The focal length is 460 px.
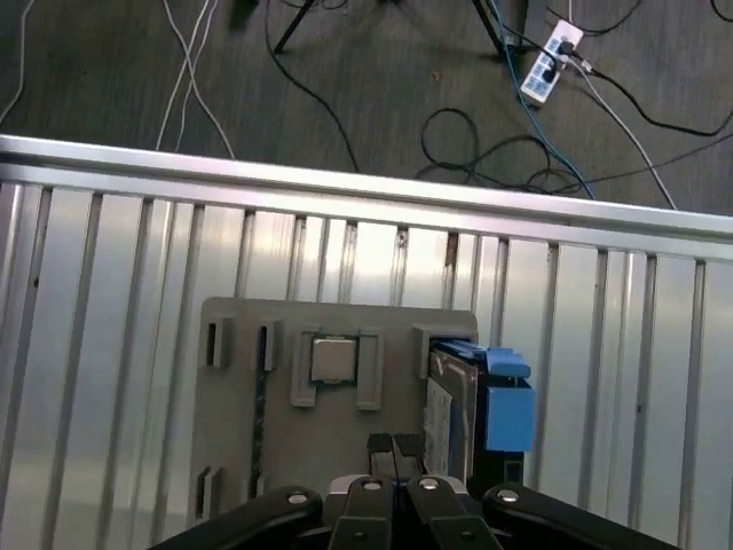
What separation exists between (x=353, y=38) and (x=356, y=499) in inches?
52.61

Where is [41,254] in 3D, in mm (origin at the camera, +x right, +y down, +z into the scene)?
(-253, -20, 353)

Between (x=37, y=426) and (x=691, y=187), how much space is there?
1506mm

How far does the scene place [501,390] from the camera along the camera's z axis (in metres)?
0.190

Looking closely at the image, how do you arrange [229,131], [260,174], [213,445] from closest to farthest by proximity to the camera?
1. [213,445]
2. [260,174]
3. [229,131]

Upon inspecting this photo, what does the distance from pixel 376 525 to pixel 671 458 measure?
360 mm

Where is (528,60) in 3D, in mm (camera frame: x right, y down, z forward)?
(448, -597, 1225)

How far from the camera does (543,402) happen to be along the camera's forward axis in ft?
1.157

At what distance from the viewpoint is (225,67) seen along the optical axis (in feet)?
4.031

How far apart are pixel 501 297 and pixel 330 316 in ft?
0.442

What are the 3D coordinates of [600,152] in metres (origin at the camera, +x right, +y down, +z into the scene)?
(0.649, -0.348, 1.236)

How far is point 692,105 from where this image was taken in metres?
1.256

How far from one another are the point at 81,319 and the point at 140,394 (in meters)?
0.075

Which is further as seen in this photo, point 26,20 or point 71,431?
point 26,20

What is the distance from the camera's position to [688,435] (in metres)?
0.352

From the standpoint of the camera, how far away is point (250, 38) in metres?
1.232

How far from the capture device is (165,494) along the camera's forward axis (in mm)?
341

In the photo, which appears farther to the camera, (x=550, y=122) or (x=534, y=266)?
(x=550, y=122)

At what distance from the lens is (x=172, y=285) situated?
349 millimetres

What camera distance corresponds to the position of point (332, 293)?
351 millimetres

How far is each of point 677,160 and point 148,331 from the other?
1.417 metres

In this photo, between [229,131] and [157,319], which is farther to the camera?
[229,131]

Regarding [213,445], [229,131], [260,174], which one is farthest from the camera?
[229,131]
